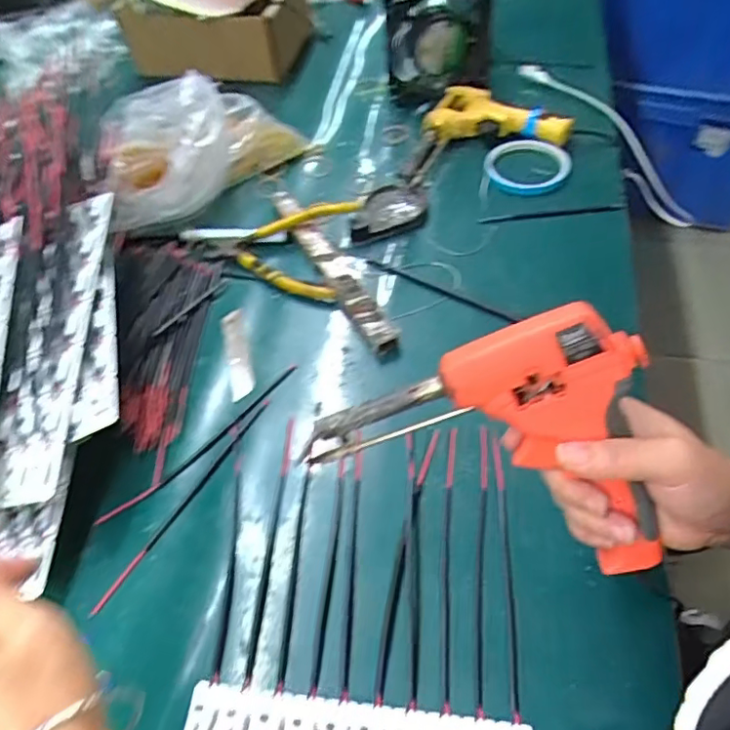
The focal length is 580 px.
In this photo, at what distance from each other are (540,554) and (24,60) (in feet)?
2.870

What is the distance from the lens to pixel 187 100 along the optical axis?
0.541 metres

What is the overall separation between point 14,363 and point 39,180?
0.139 m

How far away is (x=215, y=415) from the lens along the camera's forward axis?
1.531 feet

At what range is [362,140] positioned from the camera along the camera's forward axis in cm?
65.9

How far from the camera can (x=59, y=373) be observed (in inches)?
15.21

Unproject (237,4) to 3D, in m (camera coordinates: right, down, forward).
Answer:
(-0.155, -0.438, 0.704)

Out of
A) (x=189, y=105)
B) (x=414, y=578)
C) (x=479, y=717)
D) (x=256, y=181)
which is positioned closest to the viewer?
(x=479, y=717)

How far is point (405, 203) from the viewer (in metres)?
0.590

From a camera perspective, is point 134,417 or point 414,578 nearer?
point 414,578

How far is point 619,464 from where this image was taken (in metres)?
0.284

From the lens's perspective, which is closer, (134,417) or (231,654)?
(231,654)

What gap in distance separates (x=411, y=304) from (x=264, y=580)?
0.858ft

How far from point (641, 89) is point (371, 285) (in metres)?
1.055

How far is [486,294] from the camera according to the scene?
1.705 feet

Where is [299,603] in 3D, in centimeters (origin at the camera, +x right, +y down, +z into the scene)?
(-4.3, 15.7, 38.2)

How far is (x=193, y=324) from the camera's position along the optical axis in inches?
20.43

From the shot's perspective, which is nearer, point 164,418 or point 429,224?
point 164,418

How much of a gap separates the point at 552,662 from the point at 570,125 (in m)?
0.536

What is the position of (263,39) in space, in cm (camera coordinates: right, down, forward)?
(-11.4, -36.4, 65.0)

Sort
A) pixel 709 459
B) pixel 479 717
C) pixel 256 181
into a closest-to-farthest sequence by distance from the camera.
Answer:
pixel 709 459 → pixel 479 717 → pixel 256 181

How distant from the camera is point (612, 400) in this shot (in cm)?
29.0

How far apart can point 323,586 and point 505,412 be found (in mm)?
180
